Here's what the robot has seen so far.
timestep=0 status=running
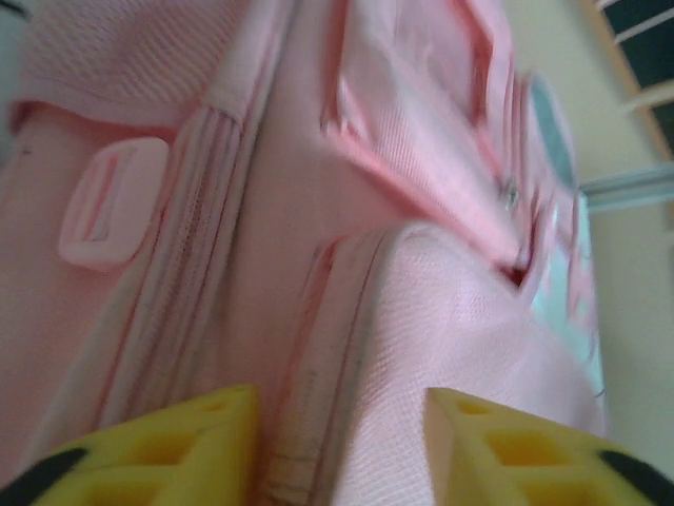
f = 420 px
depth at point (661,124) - 50.3 cm.
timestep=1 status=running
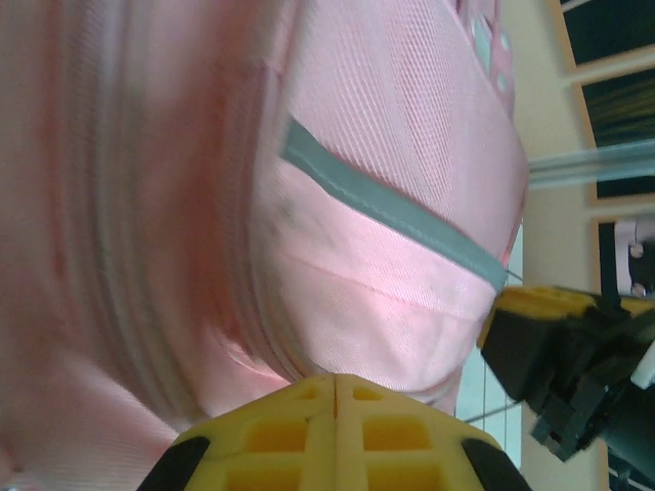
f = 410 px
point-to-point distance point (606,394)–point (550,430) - 4.2 cm.
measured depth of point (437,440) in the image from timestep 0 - 8.7 cm.
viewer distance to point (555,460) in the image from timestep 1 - 66.0 cm.
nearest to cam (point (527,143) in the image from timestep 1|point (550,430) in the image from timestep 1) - Point (550,430) in the image from timestep 1.
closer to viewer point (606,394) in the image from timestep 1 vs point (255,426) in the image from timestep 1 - Point (255,426) in the image from timestep 1.
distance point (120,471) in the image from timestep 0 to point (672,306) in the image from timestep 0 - 77.3 cm.
